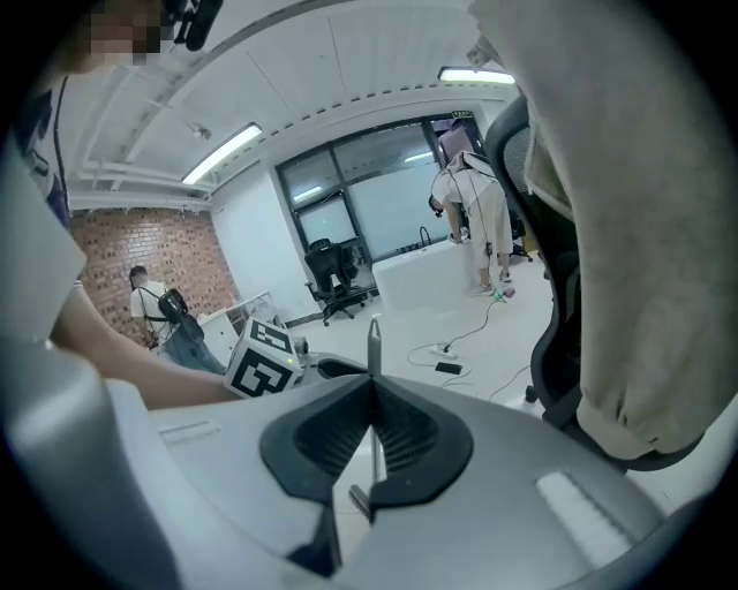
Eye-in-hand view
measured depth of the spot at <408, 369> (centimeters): 111.4
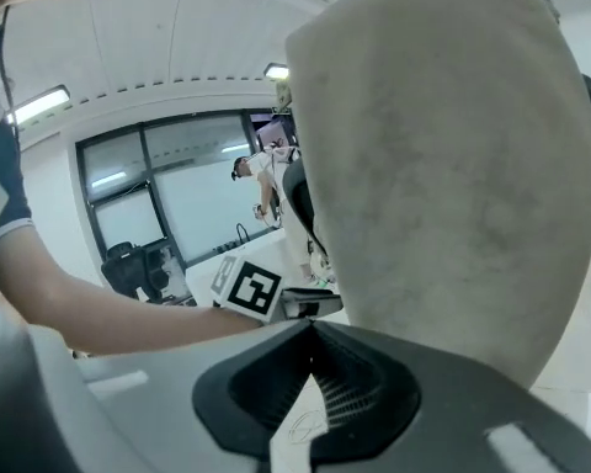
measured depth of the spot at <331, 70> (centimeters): 11.6
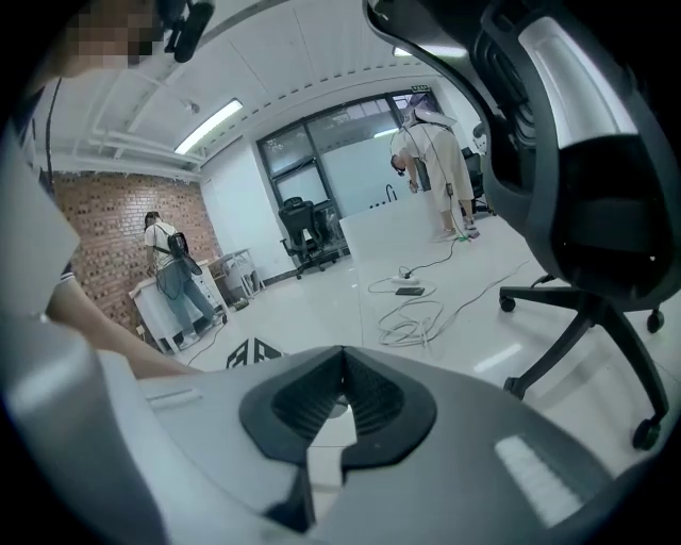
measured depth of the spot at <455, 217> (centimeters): 140.0
